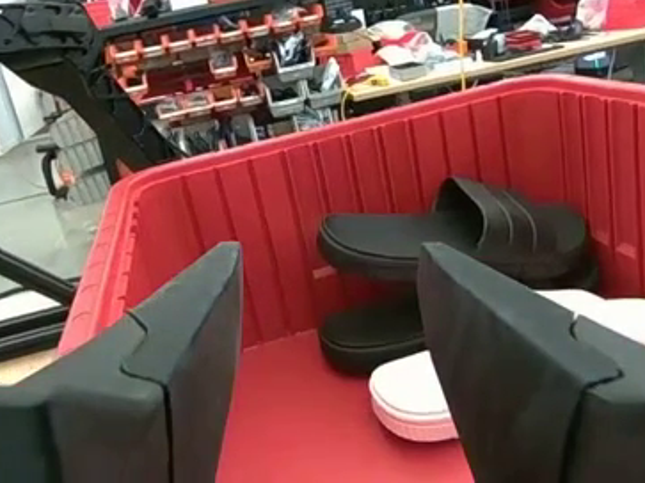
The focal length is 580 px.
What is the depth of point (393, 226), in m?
0.510
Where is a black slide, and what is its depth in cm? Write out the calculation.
Location: (526, 237)
Edges: (324, 223), (589, 238)
Size in pixels = √((589 - 324)² + (238 - 223)²) = 265 px
Actual size ≈ 22.6 cm
Depth = focal length · actual size / size in pixels = 580 · 22.6 / 265 = 49.5 cm
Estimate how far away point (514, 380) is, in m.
0.070
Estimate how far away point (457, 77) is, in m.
2.246
